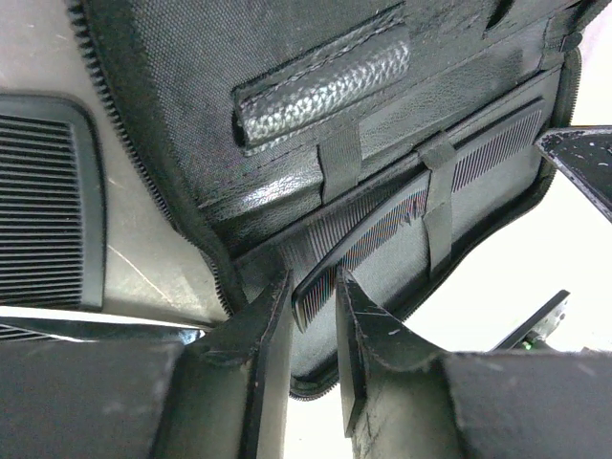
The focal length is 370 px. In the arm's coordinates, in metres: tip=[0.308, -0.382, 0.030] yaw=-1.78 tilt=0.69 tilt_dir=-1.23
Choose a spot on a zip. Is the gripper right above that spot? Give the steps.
Zip: at (77, 16)
Spot straight below the gripper: (309, 274)
Gap right in the picture ~ -0.055 m
Gap up in the picture ~ 0.093 m
Picture right, in the arm's axes = (cos(yaw), sin(yaw)) = (cos(-1.78), sin(-1.78)) = (-0.208, -0.978)
Picture up, in the arm's axes = (-sin(yaw), cos(yaw)) = (0.978, -0.208)
Move = gap right * picture right + gap up * picture up = -0.055 * (-0.208, -0.978) + 0.093 * (0.978, -0.208) = (0.102, 0.034) m
Target = tip + move = (0.308, -0.382) + (0.102, 0.034) = (0.410, -0.348) m
Distance to move = sqrt(0.102**2 + 0.034**2) = 0.108 m
Lined up (within 0.02 m)? 0.108 >= 0.02, so no
